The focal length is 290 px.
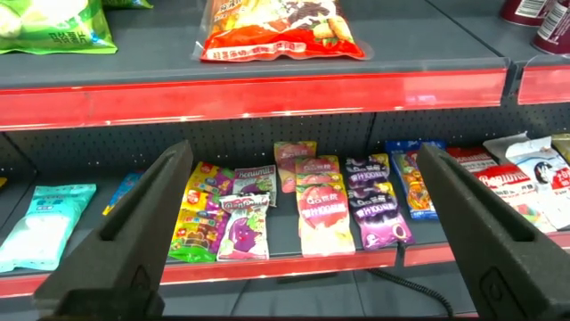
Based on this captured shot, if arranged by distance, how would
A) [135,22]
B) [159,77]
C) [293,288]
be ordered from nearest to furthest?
[159,77], [135,22], [293,288]

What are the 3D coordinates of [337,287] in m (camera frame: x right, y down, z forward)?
(0.171, 0.394, 0.954)

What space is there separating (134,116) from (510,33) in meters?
0.469

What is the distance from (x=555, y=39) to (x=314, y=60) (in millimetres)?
272

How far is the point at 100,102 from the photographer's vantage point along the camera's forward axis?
0.991 ft

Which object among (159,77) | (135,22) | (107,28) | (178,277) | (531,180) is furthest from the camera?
(531,180)

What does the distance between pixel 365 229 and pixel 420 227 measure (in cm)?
12.7

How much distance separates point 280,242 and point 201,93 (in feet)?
1.362

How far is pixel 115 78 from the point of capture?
0.980 ft

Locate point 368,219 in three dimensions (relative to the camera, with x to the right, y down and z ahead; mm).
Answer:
(186, 119, 653)

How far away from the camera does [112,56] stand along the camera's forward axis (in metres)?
0.338

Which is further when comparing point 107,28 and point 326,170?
point 326,170

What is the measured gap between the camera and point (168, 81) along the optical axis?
297 mm

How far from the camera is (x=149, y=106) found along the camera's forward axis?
0.997 ft

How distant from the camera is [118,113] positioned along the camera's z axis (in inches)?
12.01

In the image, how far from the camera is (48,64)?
327 mm

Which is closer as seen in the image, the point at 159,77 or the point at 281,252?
the point at 159,77

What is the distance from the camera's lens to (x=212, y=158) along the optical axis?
0.794 meters

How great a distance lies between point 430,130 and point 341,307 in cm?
59.1

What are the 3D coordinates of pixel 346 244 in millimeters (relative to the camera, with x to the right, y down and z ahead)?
(130, 166, 622)

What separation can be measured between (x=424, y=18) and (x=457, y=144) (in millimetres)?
529

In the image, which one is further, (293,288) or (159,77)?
(293,288)

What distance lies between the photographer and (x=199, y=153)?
782mm
